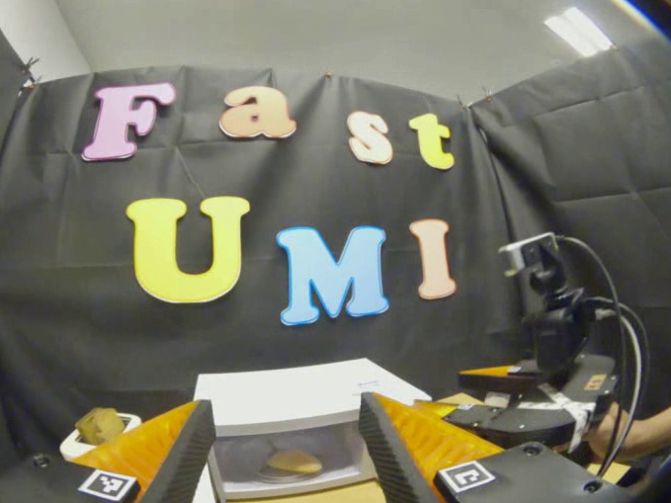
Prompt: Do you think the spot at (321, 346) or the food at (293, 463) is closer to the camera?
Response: That would be the food at (293, 463).

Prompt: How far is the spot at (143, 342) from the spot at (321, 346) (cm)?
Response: My estimate is 49.6 centimetres.

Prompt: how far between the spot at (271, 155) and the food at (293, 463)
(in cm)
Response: Best guess: 92.1 centimetres.

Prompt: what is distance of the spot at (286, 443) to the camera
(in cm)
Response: It's roughly 55.2 centimetres from the lens.

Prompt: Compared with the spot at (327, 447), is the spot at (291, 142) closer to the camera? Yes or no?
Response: No

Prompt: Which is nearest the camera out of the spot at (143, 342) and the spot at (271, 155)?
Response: The nearer one is the spot at (143, 342).

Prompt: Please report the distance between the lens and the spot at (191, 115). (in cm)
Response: Maybe 84.1 centimetres.

